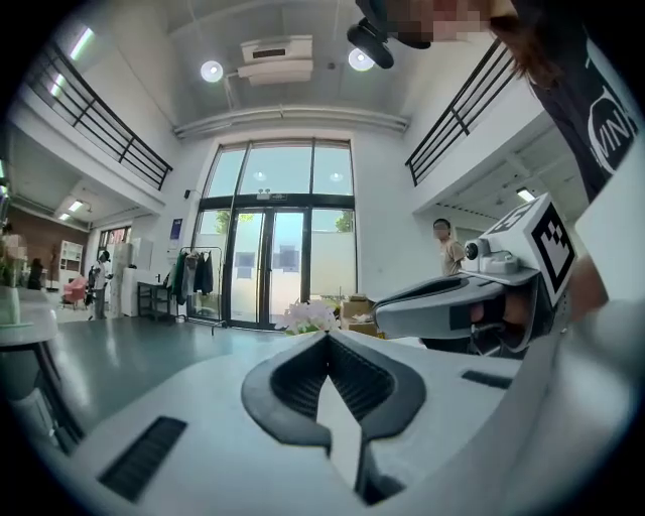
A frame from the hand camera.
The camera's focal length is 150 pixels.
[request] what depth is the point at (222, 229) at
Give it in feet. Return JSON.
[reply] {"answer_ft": 9.6}
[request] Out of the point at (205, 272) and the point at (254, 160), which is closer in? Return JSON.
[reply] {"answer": "point at (205, 272)"}
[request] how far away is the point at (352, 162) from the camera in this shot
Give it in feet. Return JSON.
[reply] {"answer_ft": 10.6}
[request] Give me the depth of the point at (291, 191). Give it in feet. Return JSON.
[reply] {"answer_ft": 10.4}
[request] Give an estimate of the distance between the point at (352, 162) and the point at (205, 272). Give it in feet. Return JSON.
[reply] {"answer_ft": 12.6}
